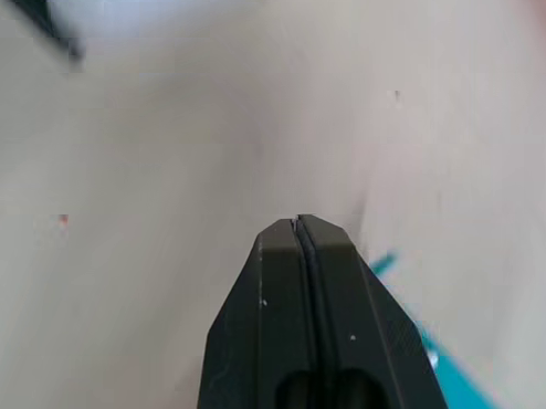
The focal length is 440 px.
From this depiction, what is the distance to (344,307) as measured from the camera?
0.063m

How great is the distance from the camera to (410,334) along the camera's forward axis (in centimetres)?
6.3

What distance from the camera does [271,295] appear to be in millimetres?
66

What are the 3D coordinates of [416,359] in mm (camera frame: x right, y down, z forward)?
(20, 21, 60)

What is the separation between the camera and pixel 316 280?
6.8 cm

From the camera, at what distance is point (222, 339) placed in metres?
0.063

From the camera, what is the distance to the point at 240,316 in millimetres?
65

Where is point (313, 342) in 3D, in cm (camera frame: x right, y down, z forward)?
(0.6, 1.9, 6.0)

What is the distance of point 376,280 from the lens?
0.232ft

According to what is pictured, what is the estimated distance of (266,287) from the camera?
0.221ft

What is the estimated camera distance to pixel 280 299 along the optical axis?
65 millimetres
